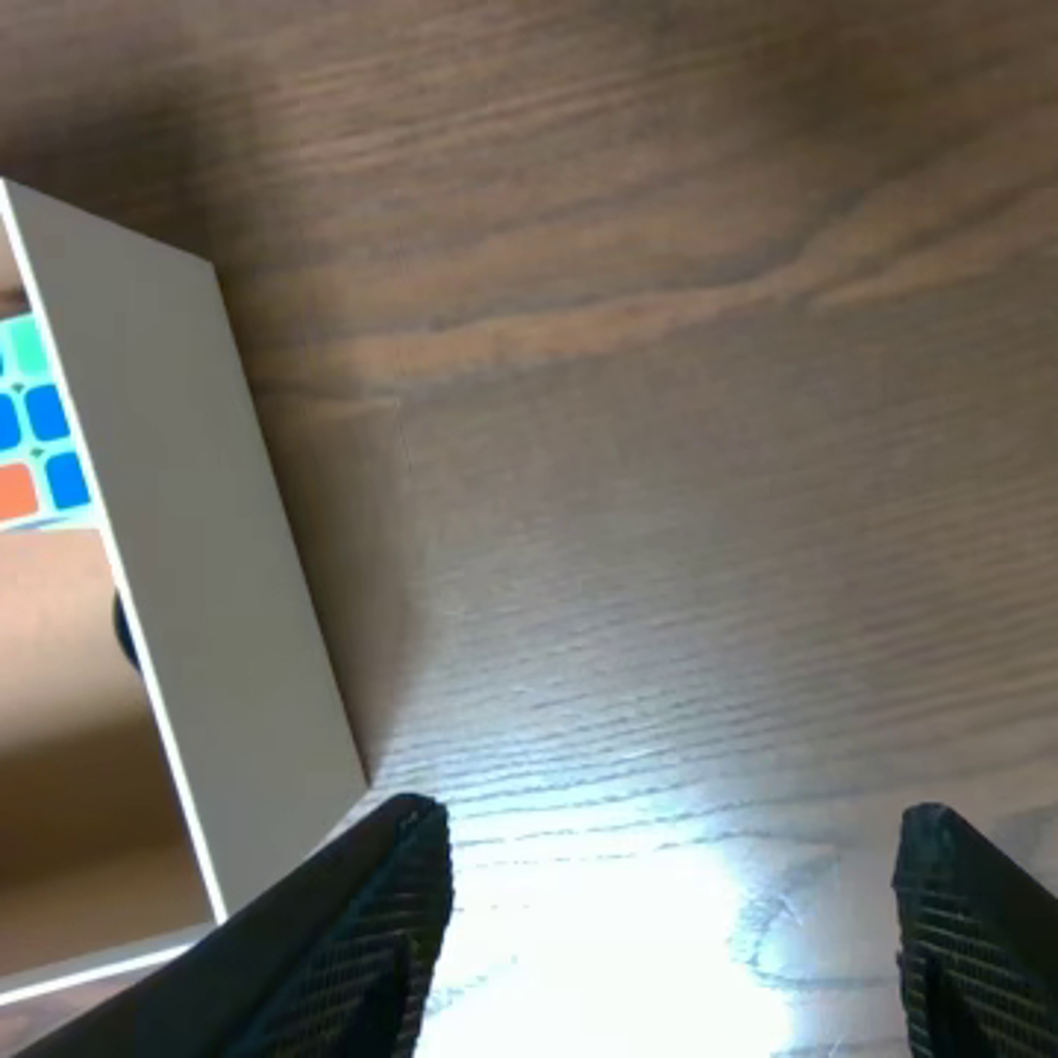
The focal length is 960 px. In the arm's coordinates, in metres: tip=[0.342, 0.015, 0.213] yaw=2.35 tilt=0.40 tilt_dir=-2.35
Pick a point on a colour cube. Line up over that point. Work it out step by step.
Colour cube: pixel (7, 395)
Spot straight below the gripper: (675, 611)
Error right in the picture ≈ -0.183 m
Error up in the picture ≈ 0.065 m
Picture right, in the arm's axes = (cos(yaw), sin(yaw)) = (cos(2.35), sin(2.35)) = (-0.703, 0.711)
Picture up, in the arm's axes = (-sin(yaw), cos(yaw)) = (-0.711, -0.703)
Move = error right · picture right + error up · picture up = -0.183 · (-0.703, 0.711) + 0.065 · (-0.711, -0.703) = (0.082, -0.176) m
Goal = tip + move = (0.342, 0.015) + (0.082, -0.176) = (0.424, -0.161) m
Distance to move = √(0.082² + (-0.176)²) = 0.194 m
Lined up to begin with (within 0.02 m)? 0.194 ≥ 0.02, so no
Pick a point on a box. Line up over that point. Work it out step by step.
Box: pixel (92, 803)
Spot straight below the gripper: (675, 611)
Error right in the picture ≈ -0.199 m
Error up in the picture ≈ -0.066 m
Picture right, in the arm's axes = (cos(yaw), sin(yaw)) = (cos(2.35), sin(2.35)) = (-0.703, 0.711)
Picture up, in the arm's axes = (-sin(yaw), cos(yaw)) = (-0.711, -0.703)
Move = error right · picture right + error up · picture up = -0.199 · (-0.703, 0.711) + (-0.066) · (-0.711, -0.703) = (0.187, -0.095) m
Goal = tip + move = (0.342, 0.015) + (0.187, -0.095) = (0.529, -0.080) m
Distance to move = √(0.187² + (-0.095)²) = 0.210 m
Lined up to begin with (within 0.02 m)? 0.210 ≥ 0.02, so no
